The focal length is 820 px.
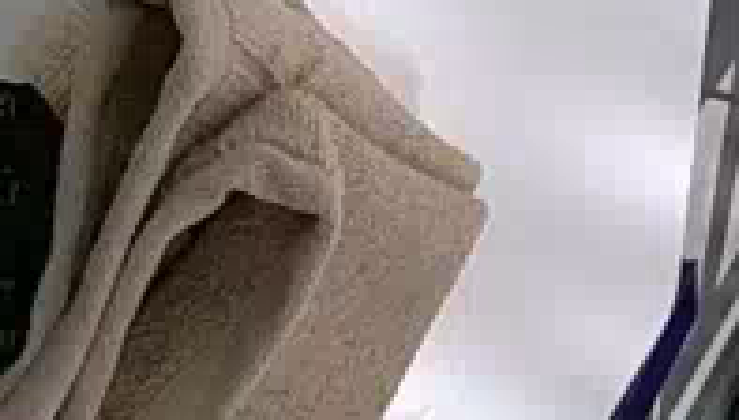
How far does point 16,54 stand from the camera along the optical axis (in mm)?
190

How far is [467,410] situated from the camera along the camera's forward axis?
19.33 inches

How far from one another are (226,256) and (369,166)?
6.2 cm

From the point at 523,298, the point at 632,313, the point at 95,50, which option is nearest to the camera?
the point at 95,50

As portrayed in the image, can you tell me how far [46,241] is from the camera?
189mm

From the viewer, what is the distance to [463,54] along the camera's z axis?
0.349 meters

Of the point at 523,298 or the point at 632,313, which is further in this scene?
the point at 632,313

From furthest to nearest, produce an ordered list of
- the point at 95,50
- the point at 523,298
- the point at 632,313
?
1. the point at 632,313
2. the point at 523,298
3. the point at 95,50

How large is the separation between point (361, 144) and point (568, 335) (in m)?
0.385

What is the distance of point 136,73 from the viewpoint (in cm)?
19.5

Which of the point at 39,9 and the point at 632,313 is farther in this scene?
the point at 632,313

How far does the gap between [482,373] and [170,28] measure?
0.342m

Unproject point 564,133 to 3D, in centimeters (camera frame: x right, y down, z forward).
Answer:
(11.2, -4.4, 46.8)

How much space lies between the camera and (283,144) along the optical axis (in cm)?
20.9

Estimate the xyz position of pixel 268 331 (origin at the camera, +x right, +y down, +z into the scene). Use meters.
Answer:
(-0.027, 0.033, 0.219)

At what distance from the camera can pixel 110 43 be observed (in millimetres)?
187

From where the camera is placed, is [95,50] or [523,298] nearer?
[95,50]

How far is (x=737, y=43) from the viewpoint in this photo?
3.897m

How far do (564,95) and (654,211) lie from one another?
10.23 inches

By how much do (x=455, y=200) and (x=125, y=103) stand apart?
14.7 cm

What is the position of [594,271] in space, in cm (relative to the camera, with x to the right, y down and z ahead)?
(16.4, 4.5, 59.4)

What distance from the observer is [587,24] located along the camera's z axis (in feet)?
1.449
